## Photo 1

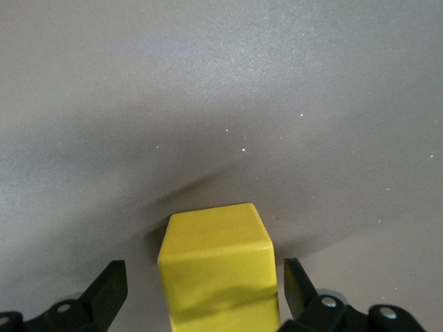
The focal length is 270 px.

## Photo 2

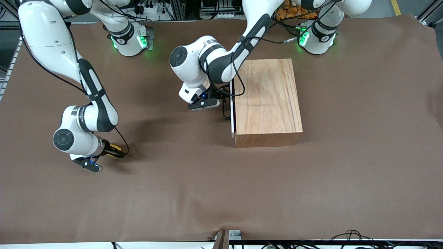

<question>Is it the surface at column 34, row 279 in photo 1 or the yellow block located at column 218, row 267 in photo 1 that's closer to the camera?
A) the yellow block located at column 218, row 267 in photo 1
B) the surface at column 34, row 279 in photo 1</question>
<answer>A)</answer>
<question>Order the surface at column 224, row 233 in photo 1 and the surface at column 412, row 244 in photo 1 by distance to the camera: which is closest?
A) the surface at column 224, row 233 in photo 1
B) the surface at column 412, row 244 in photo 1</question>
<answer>A)</answer>
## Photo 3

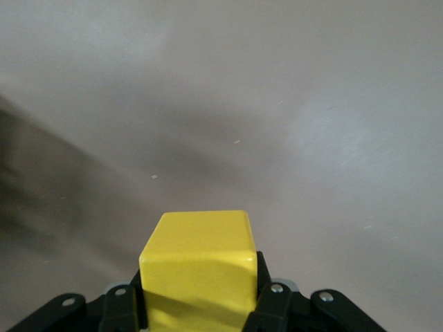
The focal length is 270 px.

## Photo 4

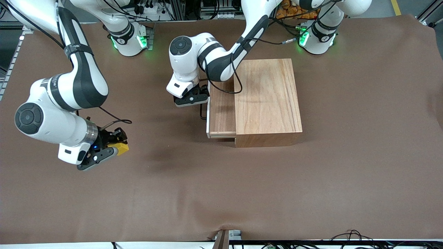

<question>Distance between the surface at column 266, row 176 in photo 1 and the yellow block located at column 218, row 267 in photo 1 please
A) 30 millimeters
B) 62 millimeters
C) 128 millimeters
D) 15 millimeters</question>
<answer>B)</answer>
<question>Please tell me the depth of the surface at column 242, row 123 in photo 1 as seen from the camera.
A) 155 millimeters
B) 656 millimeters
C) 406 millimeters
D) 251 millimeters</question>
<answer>A)</answer>
